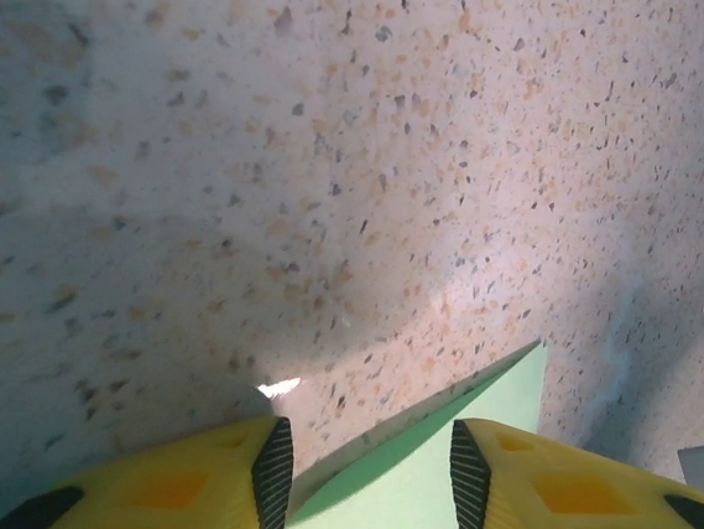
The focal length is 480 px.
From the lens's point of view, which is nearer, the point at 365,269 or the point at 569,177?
the point at 365,269

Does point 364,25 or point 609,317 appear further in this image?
point 609,317

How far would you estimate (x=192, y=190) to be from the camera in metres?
0.072

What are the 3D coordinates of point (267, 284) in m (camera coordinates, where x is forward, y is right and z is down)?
(0.084, -0.015, 0.003)

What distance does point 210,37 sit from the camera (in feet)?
0.223

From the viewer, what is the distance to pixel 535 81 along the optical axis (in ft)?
0.367

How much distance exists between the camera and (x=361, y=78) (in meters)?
0.084

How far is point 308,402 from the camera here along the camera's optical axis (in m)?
0.097

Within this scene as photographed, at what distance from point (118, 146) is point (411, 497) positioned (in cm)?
11.1

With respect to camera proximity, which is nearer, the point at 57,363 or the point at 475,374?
the point at 57,363

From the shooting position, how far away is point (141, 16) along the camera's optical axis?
62mm

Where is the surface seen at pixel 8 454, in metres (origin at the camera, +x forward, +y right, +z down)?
(0.067, -0.047, 0.026)

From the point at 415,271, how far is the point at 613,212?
0.087 metres

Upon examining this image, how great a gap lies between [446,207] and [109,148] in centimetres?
6.7

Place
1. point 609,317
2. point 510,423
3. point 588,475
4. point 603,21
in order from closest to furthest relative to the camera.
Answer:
point 588,475, point 603,21, point 510,423, point 609,317

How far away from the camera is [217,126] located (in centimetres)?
7.2

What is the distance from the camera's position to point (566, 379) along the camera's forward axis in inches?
6.51

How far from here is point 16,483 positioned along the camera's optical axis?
69 mm

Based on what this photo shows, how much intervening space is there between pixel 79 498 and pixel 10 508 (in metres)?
0.017

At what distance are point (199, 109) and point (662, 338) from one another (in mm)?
227

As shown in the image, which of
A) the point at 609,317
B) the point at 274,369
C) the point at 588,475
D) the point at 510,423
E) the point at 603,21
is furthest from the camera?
the point at 609,317

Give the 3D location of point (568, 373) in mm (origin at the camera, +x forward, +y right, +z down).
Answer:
(166, 76, 38)

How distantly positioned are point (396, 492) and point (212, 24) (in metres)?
0.112
